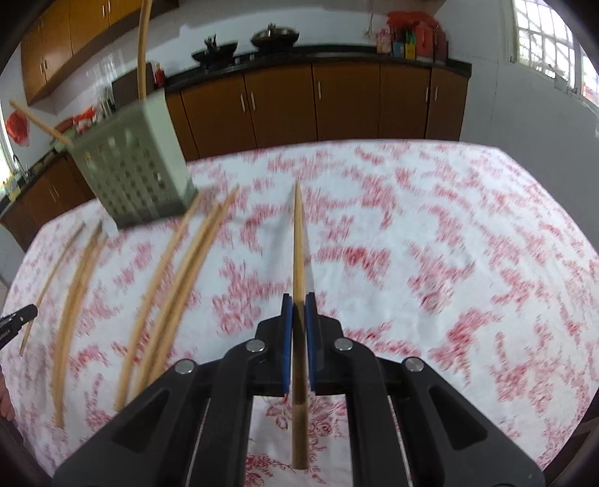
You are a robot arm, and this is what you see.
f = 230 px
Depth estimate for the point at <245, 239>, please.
Close to 210 millimeters.
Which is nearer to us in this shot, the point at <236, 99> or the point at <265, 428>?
I'd say the point at <265, 428>.
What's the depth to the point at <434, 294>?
About 151 millimeters.
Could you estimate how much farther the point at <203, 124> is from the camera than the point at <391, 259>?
My estimate is 957 millimeters.
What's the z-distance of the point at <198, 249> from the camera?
207 millimeters from the camera.
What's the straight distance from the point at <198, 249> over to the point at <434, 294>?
Around 210 millimeters.
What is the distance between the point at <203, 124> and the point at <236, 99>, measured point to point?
Looks like 245 millimeters.
